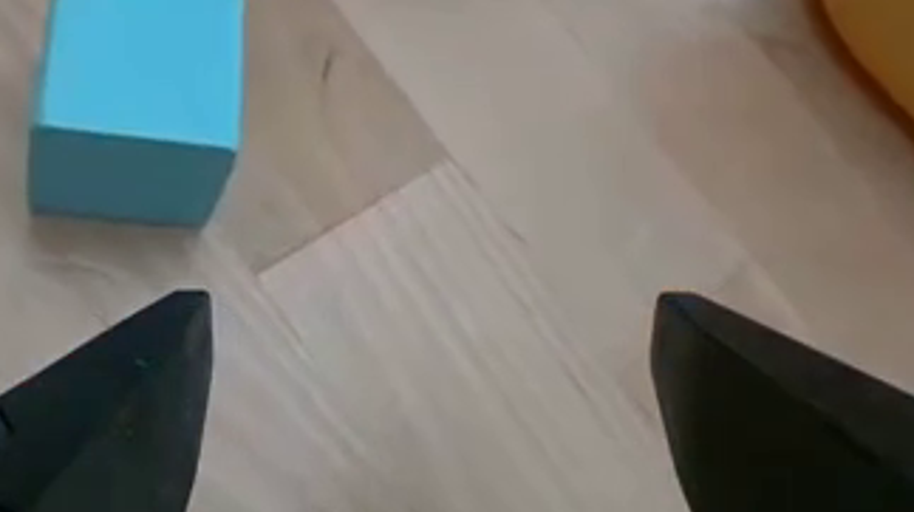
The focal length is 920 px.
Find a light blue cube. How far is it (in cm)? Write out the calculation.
Location: (142, 66)
Edges: (34, 81), (242, 107)
Span in the image = sqrt((242 - 34)**2 + (107 - 81)**2) = 210 px
Real span ~ 3.0 cm
Distance = focal length * real span / span in the image = 920 * 3.0 / 210 = 13.1 cm
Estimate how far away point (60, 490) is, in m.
0.07
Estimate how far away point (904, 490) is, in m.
0.06
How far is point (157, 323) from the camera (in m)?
0.09
